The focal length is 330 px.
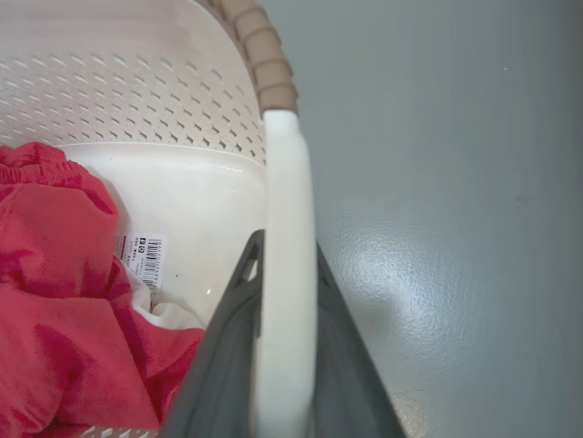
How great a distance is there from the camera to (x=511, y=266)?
19.6cm

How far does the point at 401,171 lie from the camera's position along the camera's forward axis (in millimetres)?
213

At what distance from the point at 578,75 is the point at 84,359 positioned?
32.4 cm

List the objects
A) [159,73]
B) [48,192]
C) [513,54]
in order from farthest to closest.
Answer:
[513,54]
[48,192]
[159,73]

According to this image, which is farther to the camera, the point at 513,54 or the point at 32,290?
the point at 513,54

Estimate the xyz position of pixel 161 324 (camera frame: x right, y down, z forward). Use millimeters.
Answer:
(-74, 61, 182)

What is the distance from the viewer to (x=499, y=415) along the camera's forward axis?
188mm

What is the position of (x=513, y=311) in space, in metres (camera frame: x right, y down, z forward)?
(0.126, 0.053, 0.193)

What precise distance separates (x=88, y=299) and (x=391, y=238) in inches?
6.99

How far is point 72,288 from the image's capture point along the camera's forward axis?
0.167 metres

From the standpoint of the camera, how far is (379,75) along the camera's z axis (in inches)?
8.77

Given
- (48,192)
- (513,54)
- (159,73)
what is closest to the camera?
(159,73)

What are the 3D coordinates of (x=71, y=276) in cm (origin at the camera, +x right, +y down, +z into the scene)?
(-12.0, 3.2, 16.9)

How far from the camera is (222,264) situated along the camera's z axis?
207 millimetres

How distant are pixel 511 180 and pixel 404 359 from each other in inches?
4.91

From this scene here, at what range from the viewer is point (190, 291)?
8.11 inches

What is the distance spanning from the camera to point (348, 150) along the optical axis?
0.720ft

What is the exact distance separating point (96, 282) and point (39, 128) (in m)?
0.105

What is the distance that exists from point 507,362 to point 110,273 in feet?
0.780

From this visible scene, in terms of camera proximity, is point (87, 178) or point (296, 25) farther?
point (296, 25)

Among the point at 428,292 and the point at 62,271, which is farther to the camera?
the point at 428,292

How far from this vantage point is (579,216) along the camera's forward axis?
0.193 metres

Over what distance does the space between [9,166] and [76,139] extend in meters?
0.042
